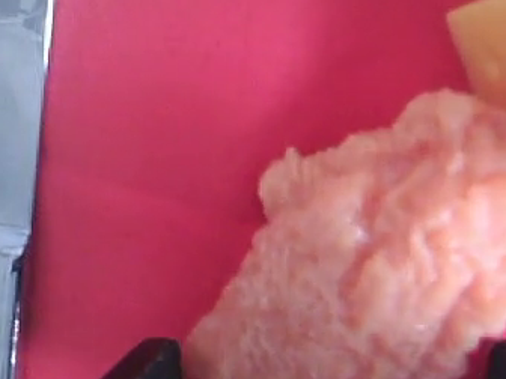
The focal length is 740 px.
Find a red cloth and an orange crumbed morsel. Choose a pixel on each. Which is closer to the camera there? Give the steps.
Red cloth: at (252, 5), depth ≈ 12.0 cm
Orange crumbed morsel: at (399, 239), depth ≈ 9.9 cm
Compare the depths: 9.9 < 12.0
Closer to the camera: orange crumbed morsel
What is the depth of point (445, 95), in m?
0.103
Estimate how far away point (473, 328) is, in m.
0.105
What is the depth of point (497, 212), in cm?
9.8
